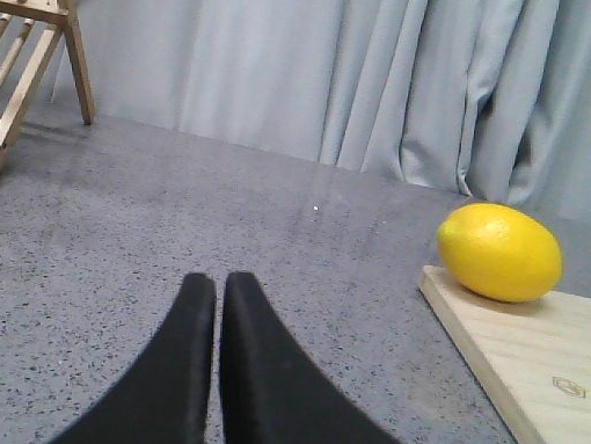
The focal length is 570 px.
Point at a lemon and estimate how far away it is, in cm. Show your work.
Position in the image: (500, 252)
Endpoints: (479, 295), (520, 212)
Size in pixels = √((520 - 479)² + (295 - 212)²) = 93 px
Actual size ≈ 6.4 cm
Depth = focal length × actual size / size in pixels = 570 × 6.4 / 93 = 39.2 cm
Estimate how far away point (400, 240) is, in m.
0.544
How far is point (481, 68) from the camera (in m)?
0.708
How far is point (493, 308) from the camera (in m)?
0.394
